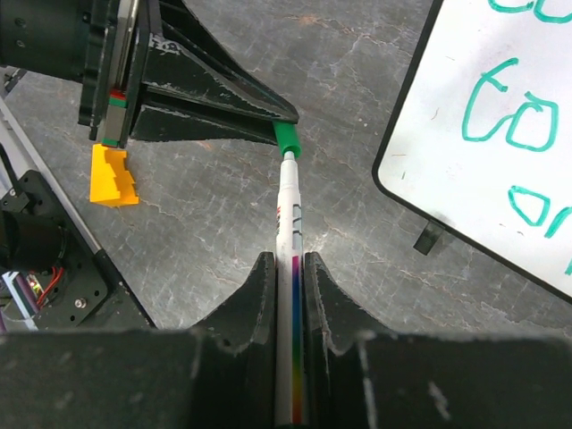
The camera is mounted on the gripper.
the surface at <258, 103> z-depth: 194 millimeters
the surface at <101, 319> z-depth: 418 millimeters
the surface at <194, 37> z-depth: 202 millimeters
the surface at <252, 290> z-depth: 104 millimeters
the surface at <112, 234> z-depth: 435 millimeters
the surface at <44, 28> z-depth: 167 millimeters
